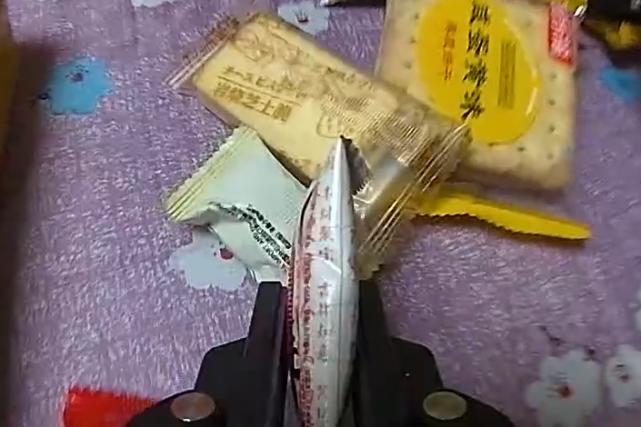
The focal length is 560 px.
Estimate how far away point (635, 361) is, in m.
0.145
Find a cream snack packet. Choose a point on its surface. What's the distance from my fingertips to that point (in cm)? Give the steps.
Where the fingertips would meet: at (315, 299), depth ≈ 13.1 cm
Cream snack packet: at (239, 193), depth ≈ 14.8 cm
Forward = object depth - fingertip depth = 14.8 - 13.1 = 1.7 cm
Right of the fingertips ≈ -2.0 cm
Down from the fingertips ≈ -2.4 cm
Distance = √(forward² + right² + down²) = √(1.7² + (-2.0)² + (-2.4)²) = 3.6 cm
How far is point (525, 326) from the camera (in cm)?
15.0
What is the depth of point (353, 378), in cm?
9.9
